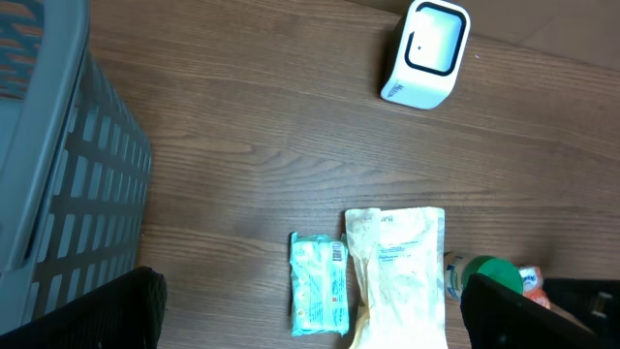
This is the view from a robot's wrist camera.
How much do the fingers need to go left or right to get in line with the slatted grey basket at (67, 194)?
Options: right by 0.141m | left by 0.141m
left by 0.141m
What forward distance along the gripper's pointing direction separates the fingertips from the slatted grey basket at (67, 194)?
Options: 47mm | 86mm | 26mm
86mm
